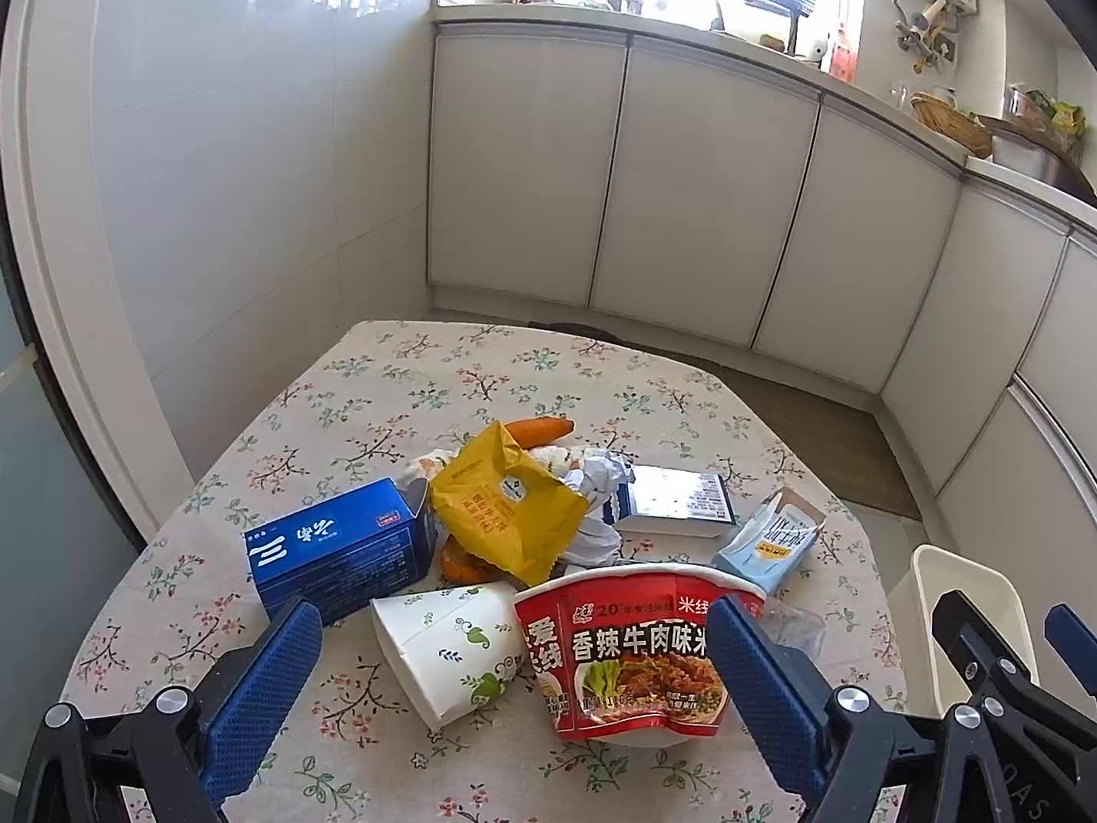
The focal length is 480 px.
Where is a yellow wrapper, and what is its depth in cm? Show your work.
Pixel: (500, 504)
Opposite edges: (469, 551), (543, 469)
Apparent size = sqrt((543 - 469)^2 + (551 - 469)^2) = 110 px
Real size: about 6.9 cm
Distance from the camera = focal length * real size / apparent size = 480 * 6.9 / 110 = 30.1 cm
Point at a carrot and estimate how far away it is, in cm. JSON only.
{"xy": [535, 431], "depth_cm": 37.9}
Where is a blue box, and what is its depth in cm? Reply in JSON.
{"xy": [364, 543], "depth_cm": 26.2}
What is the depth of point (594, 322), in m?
1.09
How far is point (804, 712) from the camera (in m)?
0.06
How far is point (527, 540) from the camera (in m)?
0.28
